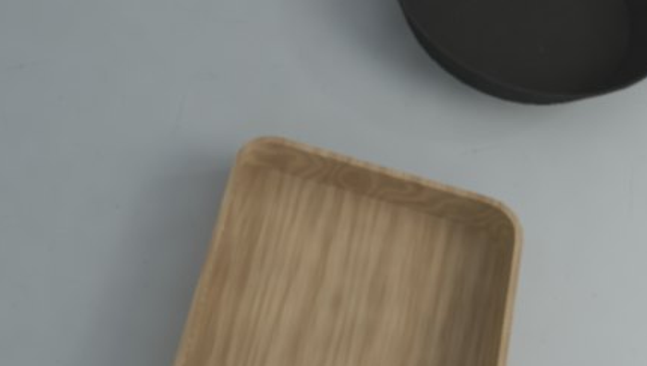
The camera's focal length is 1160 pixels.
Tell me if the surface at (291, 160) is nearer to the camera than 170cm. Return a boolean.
true

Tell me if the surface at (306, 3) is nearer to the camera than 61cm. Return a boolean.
false

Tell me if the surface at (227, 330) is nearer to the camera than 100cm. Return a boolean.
true

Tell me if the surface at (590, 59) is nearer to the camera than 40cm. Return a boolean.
false

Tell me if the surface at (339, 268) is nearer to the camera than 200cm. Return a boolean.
true

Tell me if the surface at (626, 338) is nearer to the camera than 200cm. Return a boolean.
true

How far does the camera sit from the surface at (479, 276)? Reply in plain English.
Along the camera's viewing axis, the surface at (479, 276) is 81.7cm out.

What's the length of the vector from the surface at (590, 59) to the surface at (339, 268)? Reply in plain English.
The straight-line distance between the surface at (590, 59) and the surface at (339, 268) is 28.9cm.

